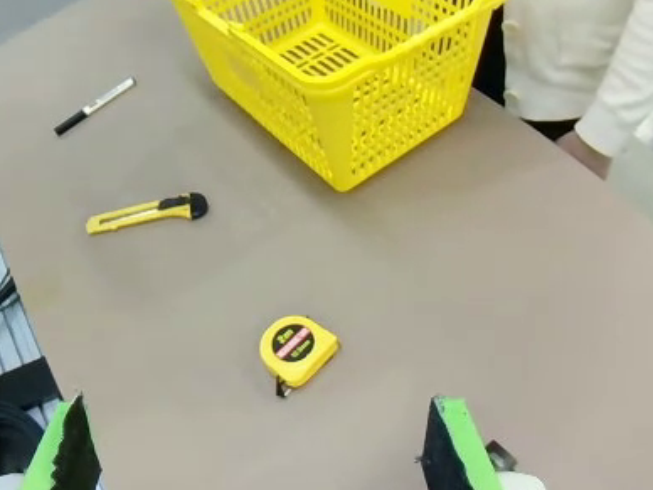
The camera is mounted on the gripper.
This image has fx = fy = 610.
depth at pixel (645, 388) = 50 centimetres
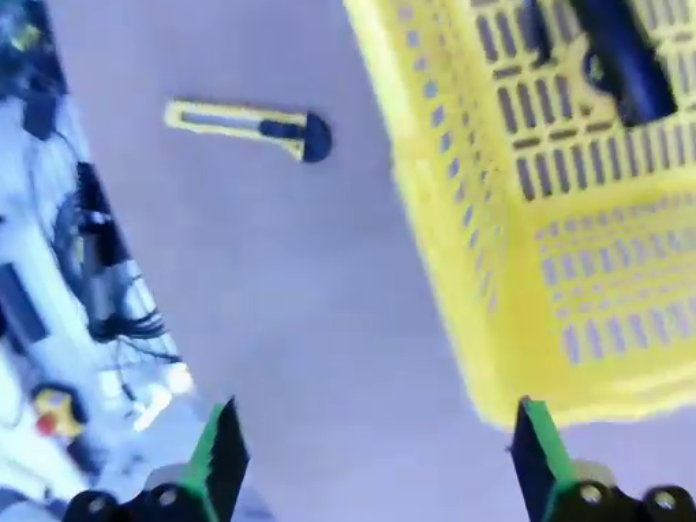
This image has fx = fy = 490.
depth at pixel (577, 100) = 31 centimetres
